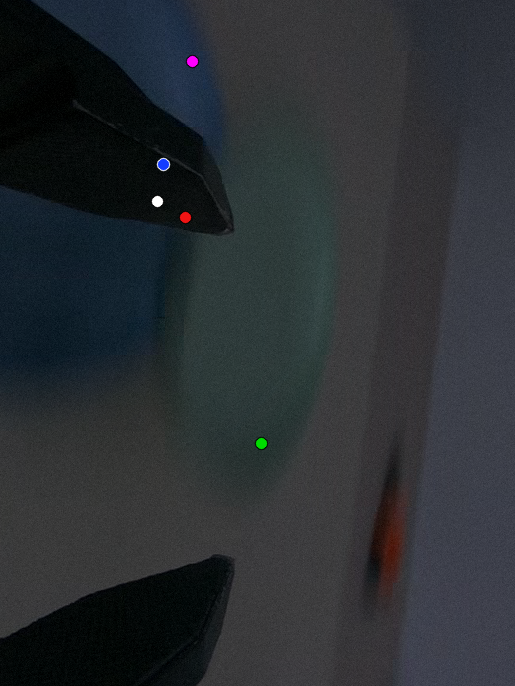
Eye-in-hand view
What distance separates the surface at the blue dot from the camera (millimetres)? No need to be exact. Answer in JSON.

{"value_mm": 70}

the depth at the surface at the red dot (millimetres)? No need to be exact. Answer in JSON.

{"value_mm": 94}

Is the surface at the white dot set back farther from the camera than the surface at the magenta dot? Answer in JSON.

{"value": false}

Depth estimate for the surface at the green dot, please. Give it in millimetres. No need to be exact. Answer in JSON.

{"value_mm": 290}

